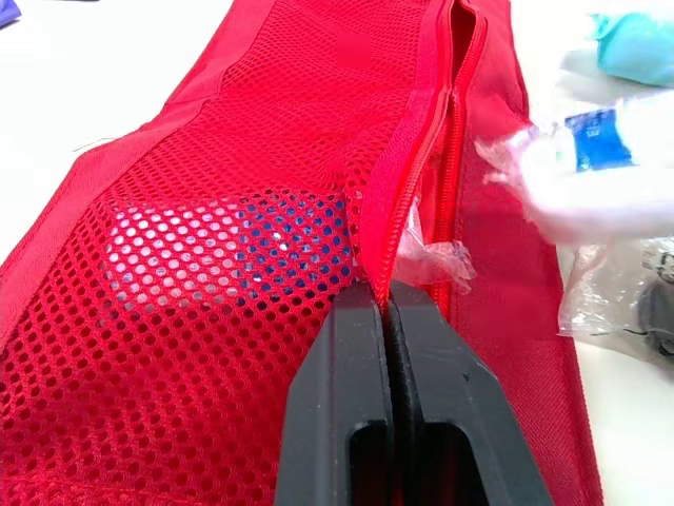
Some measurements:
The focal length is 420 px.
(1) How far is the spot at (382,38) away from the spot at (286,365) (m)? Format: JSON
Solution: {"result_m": 0.162}
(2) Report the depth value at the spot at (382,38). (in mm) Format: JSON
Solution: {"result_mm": 190}
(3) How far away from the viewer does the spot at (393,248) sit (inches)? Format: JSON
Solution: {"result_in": 3.8}
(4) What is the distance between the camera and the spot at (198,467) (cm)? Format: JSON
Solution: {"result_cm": 8.5}
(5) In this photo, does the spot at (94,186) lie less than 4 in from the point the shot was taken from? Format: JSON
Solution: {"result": false}
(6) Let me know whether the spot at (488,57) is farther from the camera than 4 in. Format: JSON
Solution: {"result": true}
